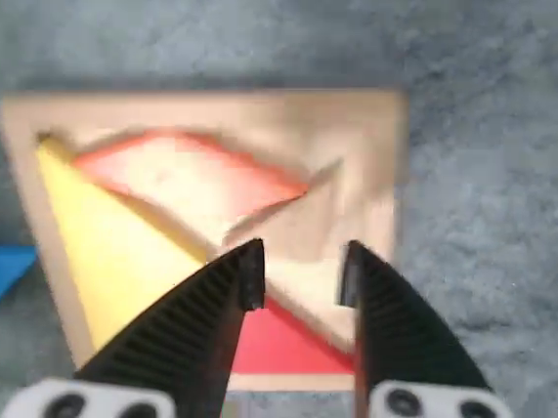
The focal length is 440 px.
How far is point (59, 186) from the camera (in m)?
0.142
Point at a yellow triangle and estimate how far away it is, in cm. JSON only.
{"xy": [119, 243], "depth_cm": 15.0}
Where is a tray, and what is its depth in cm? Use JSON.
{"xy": [372, 154], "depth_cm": 13.7}
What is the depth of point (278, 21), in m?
0.128
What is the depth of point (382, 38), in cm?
12.9
